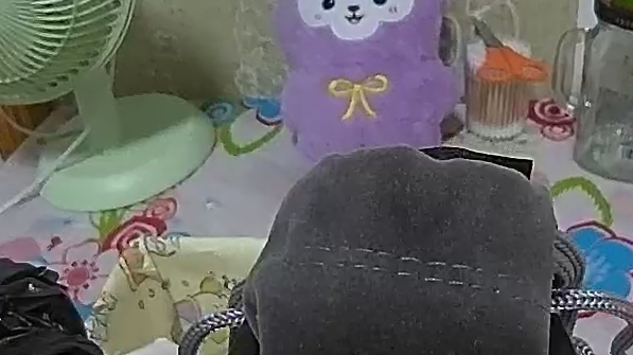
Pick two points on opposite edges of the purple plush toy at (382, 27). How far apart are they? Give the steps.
Actual size ≈ 12.8 cm
Edge pixels: (279, 40), (440, 21)
Size in pixels = √((440 - 279)² + (40 - 21)²) = 162 px
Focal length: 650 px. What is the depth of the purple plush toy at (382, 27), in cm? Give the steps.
Depth = focal length · actual size / size in pixels = 650 · 12.8 / 162 = 51.4 cm
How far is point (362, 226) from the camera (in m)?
0.096
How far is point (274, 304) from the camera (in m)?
0.093
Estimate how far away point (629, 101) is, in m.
0.455
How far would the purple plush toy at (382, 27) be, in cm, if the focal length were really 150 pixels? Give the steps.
Depth = focal length · actual size / size in pixels = 150 · 12.8 / 162 = 11.9 cm
